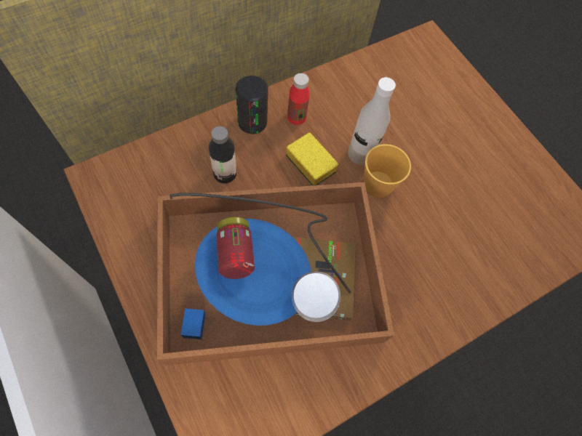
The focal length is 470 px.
What's the depth to the jar at (234, 248)?
32.1 in
Judging from the image, how far is the jar at (234, 248) from the point at (137, 356)?
34.9 in
How far from the camera would you say the cup at (385, 169) is?
40.1 in
Determine whether the bottle at (298, 99) or the can at (316, 296) is closer to the camera.
the can
So how far away from us is the point at (374, 265) in this picture?
34.5 in
Is it the point at (300, 325) or the point at (137, 356) that's closer to the camera?
the point at (300, 325)
